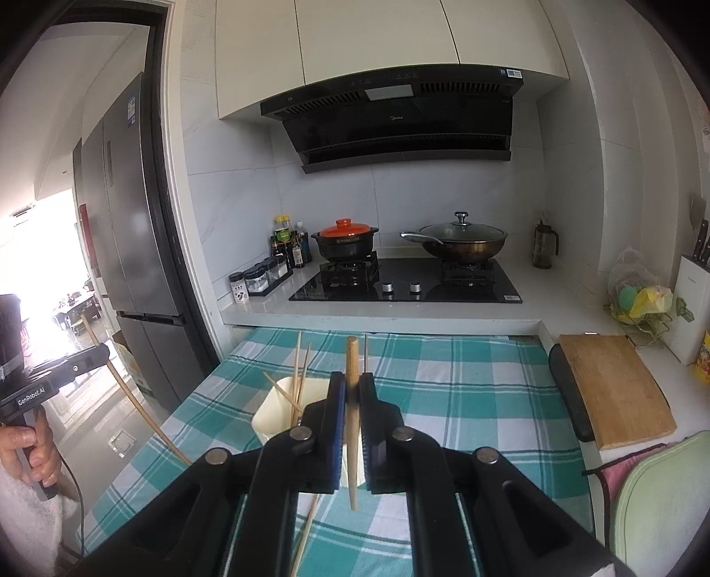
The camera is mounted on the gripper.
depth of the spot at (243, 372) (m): 0.670
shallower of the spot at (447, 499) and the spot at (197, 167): spot at (447, 499)
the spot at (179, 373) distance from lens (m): 1.135
